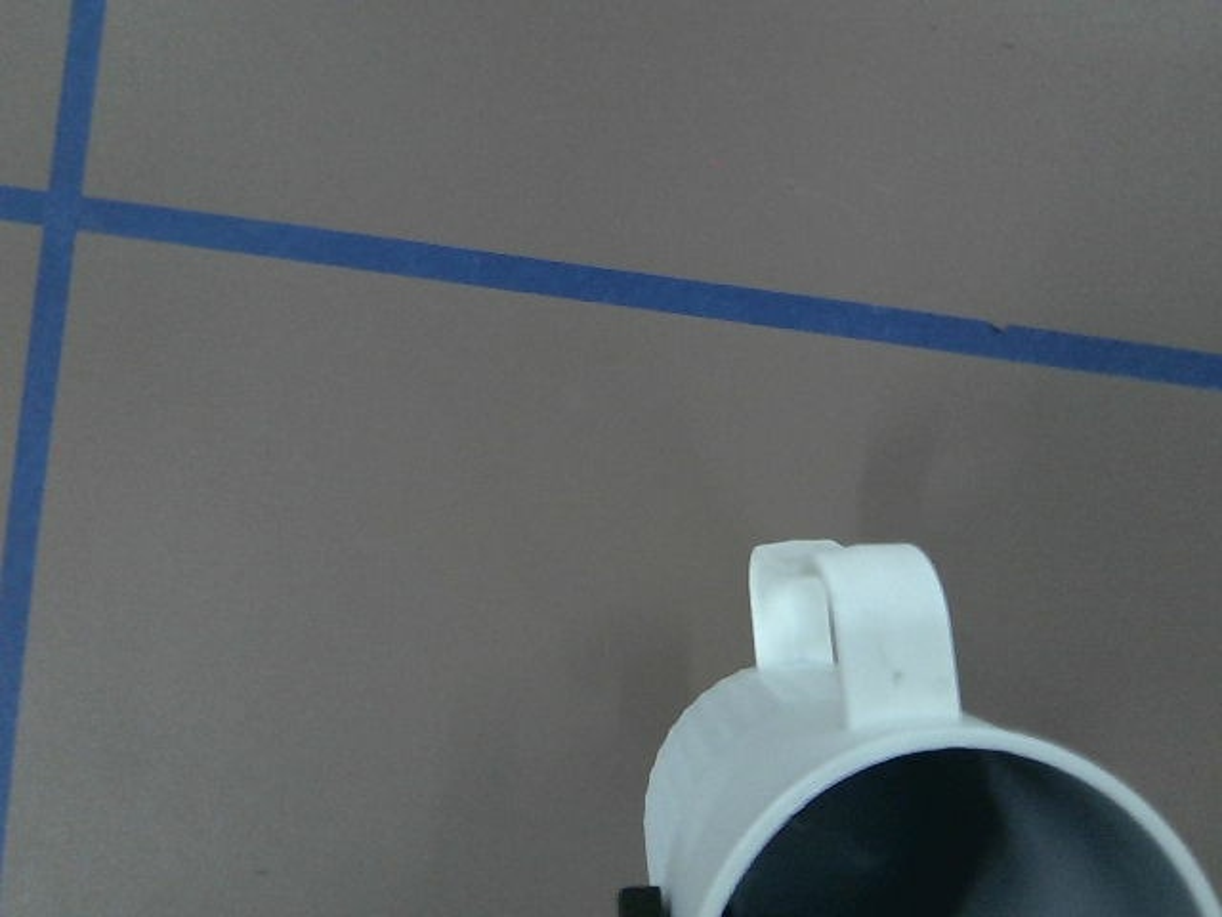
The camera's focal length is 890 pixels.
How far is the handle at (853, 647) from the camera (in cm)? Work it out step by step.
True size: about 3.1 cm
Edge pixels: (843, 547), (862, 726)
Size in pixels = sqrt((862 - 843)^2 + (726 - 547)^2) = 180 px
Depth = focal length * true size / size in pixels = 890 * 3.1 / 180 = 15.3 cm
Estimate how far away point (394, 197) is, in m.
0.252
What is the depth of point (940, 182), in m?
0.245
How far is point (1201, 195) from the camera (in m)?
0.242
